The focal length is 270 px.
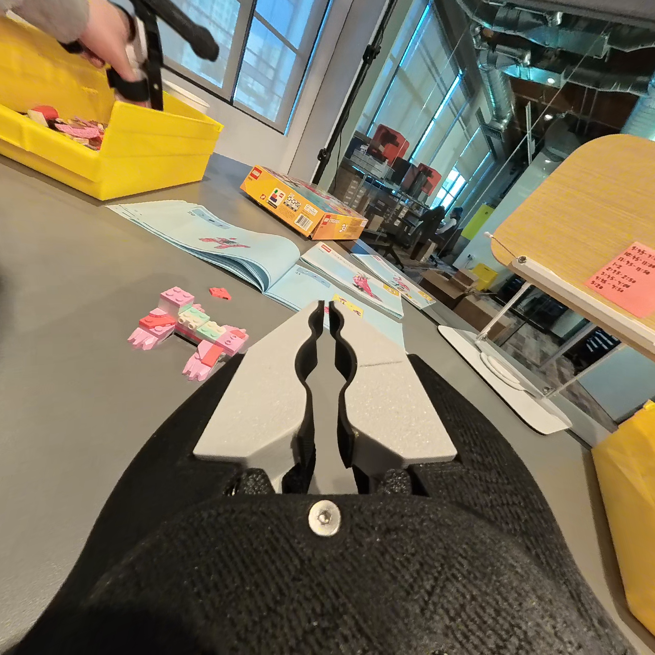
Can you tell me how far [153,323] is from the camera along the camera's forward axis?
192 mm

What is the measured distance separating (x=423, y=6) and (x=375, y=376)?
17.226 feet

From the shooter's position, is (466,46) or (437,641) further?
(466,46)

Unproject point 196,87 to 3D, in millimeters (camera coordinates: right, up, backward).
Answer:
(-1157, 2114, -2424)

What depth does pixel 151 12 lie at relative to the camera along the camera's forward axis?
1.165 ft

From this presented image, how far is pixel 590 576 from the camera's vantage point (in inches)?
8.64

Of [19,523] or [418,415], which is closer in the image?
[418,415]

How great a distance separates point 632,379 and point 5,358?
4.883 m

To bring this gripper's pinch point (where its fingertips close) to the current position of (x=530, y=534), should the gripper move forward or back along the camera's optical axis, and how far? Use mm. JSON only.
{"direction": "back", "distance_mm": 102}

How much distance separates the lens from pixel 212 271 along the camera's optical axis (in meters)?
0.301

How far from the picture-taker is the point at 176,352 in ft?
0.649

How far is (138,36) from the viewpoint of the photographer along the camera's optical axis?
359 millimetres

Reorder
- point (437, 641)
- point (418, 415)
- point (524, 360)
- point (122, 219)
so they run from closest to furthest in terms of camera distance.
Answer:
point (437, 641), point (418, 415), point (122, 219), point (524, 360)

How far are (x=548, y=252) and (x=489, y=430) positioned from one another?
48.8 cm

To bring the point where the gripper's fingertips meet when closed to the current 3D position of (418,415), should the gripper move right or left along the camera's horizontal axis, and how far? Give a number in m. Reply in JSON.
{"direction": "right", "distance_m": 0.025}

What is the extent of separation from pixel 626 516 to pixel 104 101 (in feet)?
2.960

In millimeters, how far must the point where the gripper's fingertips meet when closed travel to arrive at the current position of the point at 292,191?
470

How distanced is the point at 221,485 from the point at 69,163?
36.9cm

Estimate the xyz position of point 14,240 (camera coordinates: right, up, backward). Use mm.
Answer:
(-236, 66, -207)

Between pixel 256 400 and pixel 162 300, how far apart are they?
0.158 m

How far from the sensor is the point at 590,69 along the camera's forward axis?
9.905 ft

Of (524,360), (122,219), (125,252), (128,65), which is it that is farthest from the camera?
(524,360)

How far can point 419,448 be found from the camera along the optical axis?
2.59 inches

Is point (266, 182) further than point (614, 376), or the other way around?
point (614, 376)

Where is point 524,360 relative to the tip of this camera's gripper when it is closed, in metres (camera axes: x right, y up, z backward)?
(2.451, -0.427, -3.259)

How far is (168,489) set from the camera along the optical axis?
5.8 centimetres

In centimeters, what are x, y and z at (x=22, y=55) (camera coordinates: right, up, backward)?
(-38.2, 34.1, -34.4)
